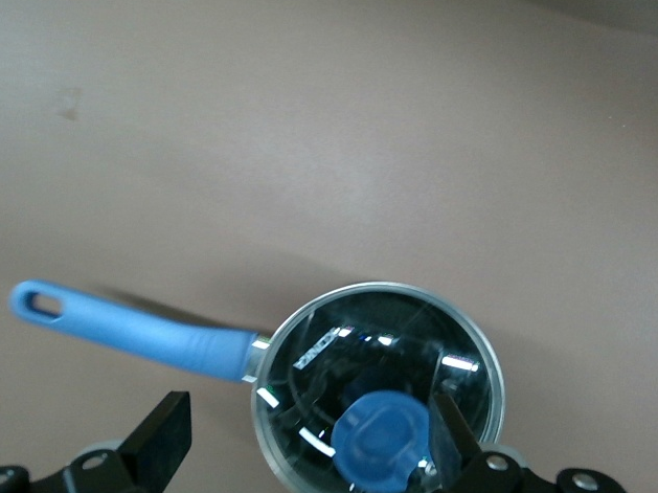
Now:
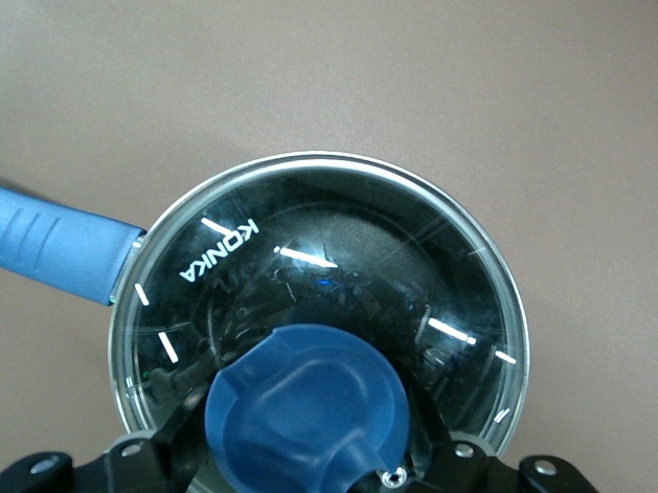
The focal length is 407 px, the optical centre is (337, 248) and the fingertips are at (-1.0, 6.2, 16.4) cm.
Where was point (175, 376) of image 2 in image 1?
[278, 415]
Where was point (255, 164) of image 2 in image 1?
[330, 294]
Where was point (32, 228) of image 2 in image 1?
[200, 345]
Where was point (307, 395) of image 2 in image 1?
[381, 428]
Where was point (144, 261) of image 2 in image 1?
[269, 358]
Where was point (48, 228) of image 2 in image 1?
[207, 343]
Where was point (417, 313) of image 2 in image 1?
[434, 357]
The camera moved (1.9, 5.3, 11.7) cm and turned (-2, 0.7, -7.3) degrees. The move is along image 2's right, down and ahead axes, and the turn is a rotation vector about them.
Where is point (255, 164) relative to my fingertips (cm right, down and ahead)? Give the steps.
Match in image 1: (330, 294)
Lens distortion: small
Corrected for the turn = (330, 294) rotated by (2, -0.7, 7.3) degrees = (320, 278)
Parallax in y = 278 - 164 = 114 px
Pixels from centre = 278 - 248 = 30 px
Depth = (focal length * move down - pixels from centre * move ahead) / parallax = (407 * 5.3 - 30 * 11.7) / 114 = (2157.1 - 351) / 114 = 1806.1 / 114 = 15.8 cm
Right of the camera = (x - centre x) * depth / focal length = (255 - 337) * 15.8 / 407 = -3.2 cm
Down from the camera = (y - centre y) * depth / focal length = (164 - 248) * 15.8 / 407 = -3.3 cm
From the fingertips = (right, down, depth) - fingertips = (-3.2, -3.3, 15.8) - (-1.0, 6.2, 16.4) = (-2.2, -9.5, -0.6) cm
Between the fingers? no
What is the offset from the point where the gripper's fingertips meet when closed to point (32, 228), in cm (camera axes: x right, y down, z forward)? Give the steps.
Match in image 1: (200, 345)
Lens distortion: small
Corrected for the turn = (200, 345) rotated by (2, -0.7, 7.3) degrees = (185, 312)
Parallax in x = 185 - 32 = 153 px
Pixels from centre = 185 - 337 = -152 px
Depth = (focal length * move right - pixels from centre * move ahead) / parallax = (407 * 1.9 - (-152) * 11.7) / 153 = (773.3 - (-1778.4)) / 153 = 2551.7 / 153 = 16.7 cm
Right of the camera = (x - centre x) * depth / focal length = (32 - 337) * 16.7 / 407 = -12.5 cm
Down from the camera = (y - centre y) * depth / focal length = (228 - 248) * 16.7 / 407 = -0.8 cm
From the fingertips = (right, down, depth) - fingertips = (-12.5, -0.8, 16.7) - (-1.0, 6.2, 16.4) = (-11.5, -7.0, 0.3) cm
Between the fingers? no
